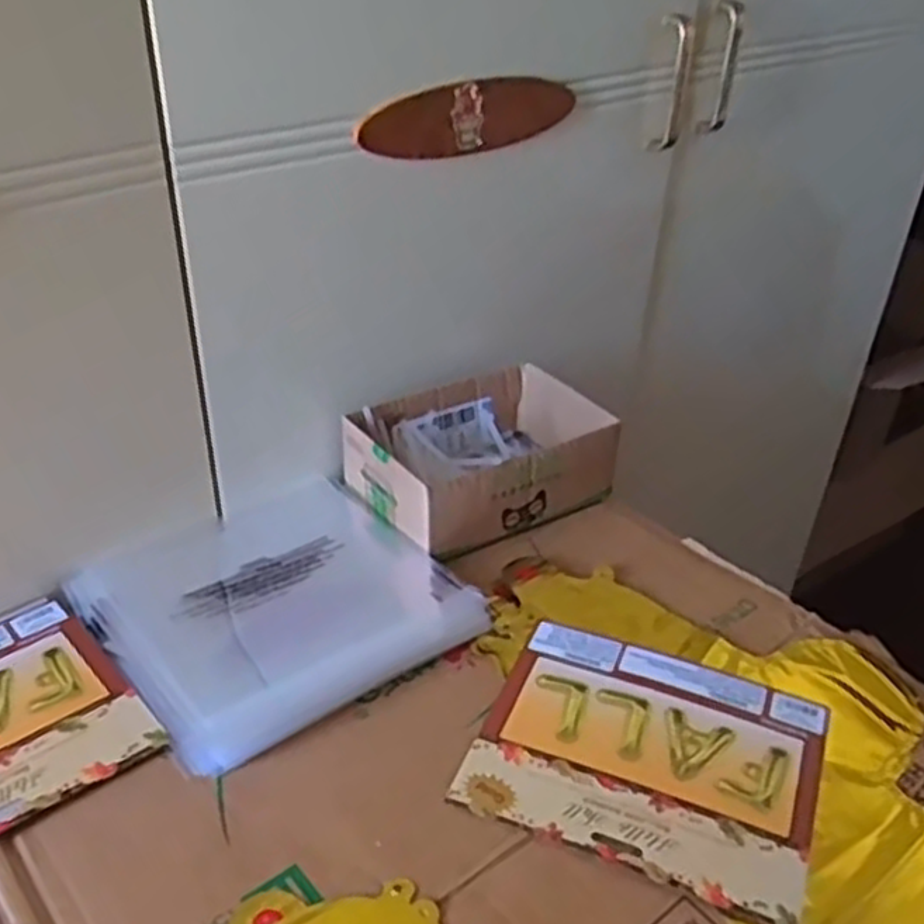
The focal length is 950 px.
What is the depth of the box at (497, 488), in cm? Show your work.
Endpoints: (357, 497), (620, 421)
Actual size ≈ 21.5 cm
Size in pixels = √((620 − 357)² + (497 − 421)²) = 274 px
Depth = focal length × actual size ÷ size in pixels = 950 × 21.5 ÷ 274 = 74.5 cm
